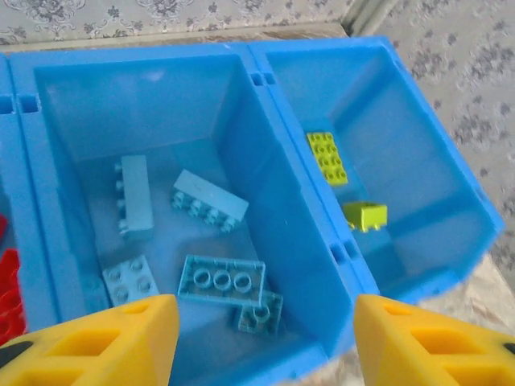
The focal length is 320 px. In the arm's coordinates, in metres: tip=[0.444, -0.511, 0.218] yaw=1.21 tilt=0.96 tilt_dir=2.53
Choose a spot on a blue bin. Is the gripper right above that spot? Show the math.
Blue bin: pixel (191, 108)
Spot straight below the gripper: (189, 338)
Offset right in the image ≈ -0.024 m
Offset up in the image ≈ 0.172 m
Image right, in the arm's axes = (cos(yaw), sin(yaw)) = (cos(1.21), sin(1.21)) = (0.353, 0.936)
Image up, in the arm's axes = (-sin(yaw), cos(yaw)) = (-0.936, 0.353)
Move = offset right * image right + offset up * image up = -0.024 * (0.353, 0.936) + 0.172 * (-0.936, 0.353) = (-0.169, 0.038) m
New position = tip + move = (0.444, -0.511) + (-0.169, 0.038) = (0.275, -0.473) m
Distance to move = sqrt((-0.169)^2 + 0.038^2) = 0.173 m
Lined up (within 0.02 m)? 0.173 >= 0.02, so no
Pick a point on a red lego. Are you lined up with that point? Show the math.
Red lego: pixel (13, 326)
Spot straight below the gripper: (189, 338)
Offset right in the image ≈ -0.115 m
Offset up in the image ≈ 0.004 m
Image right, in the arm's axes = (cos(yaw), sin(yaw)) = (cos(1.21), sin(1.21)) = (0.353, 0.936)
Image up, in the arm's axes = (-sin(yaw), cos(yaw)) = (-0.936, 0.353)
Move = offset right * image right + offset up * image up = -0.115 * (0.353, 0.936) + 0.004 * (-0.936, 0.353) = (-0.044, -0.106) m
New position = tip + move = (0.444, -0.511) + (-0.044, -0.106) = (0.400, -0.617) m
Distance to move = sqrt((-0.044)^2 + (-0.106)^2) = 0.115 m
Lined up (within 0.02 m)? 0.115 >= 0.02, so no
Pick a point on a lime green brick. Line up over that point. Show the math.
Lime green brick: pixel (364, 216)
Spot straight below the gripper: (189, 338)
Offset right in the image ≈ 0.151 m
Offset up in the image ≈ 0.108 m
Image right, in the arm's axes = (cos(yaw), sin(yaw)) = (cos(1.21), sin(1.21)) = (0.353, 0.936)
Image up, in the arm's axes = (-sin(yaw), cos(yaw)) = (-0.936, 0.353)
Move = offset right * image right + offset up * image up = 0.151 * (0.353, 0.936) + 0.108 * (-0.936, 0.353) = (-0.048, 0.179) m
New position = tip + move = (0.444, -0.511) + (-0.048, 0.179) = (0.396, -0.332) m
Distance to move = sqrt((-0.048)^2 + 0.179^2) = 0.185 m
Lined up already (within 0.02 m)? 0.185 >= 0.02, so no
